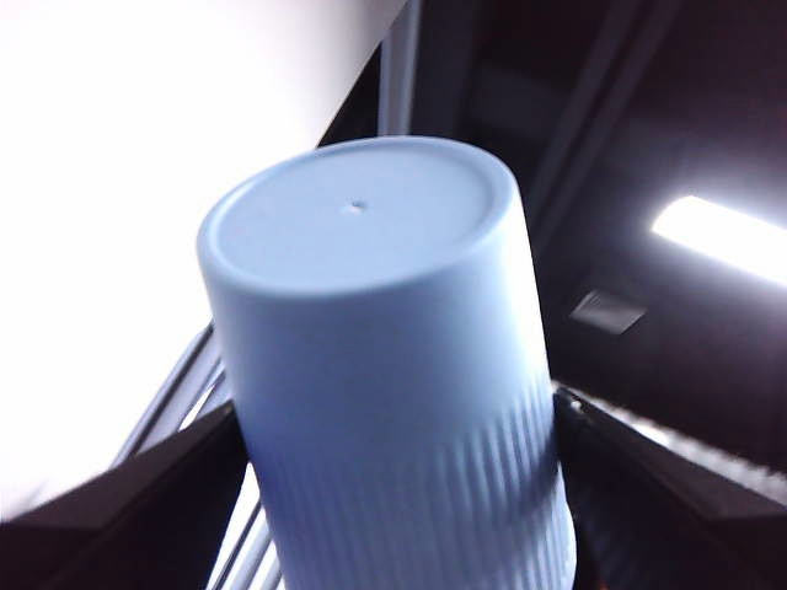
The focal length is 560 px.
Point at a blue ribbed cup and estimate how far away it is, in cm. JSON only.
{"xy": [367, 267], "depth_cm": 8.5}
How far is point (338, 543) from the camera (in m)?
0.099
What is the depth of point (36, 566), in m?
0.064
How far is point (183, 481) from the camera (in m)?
0.096
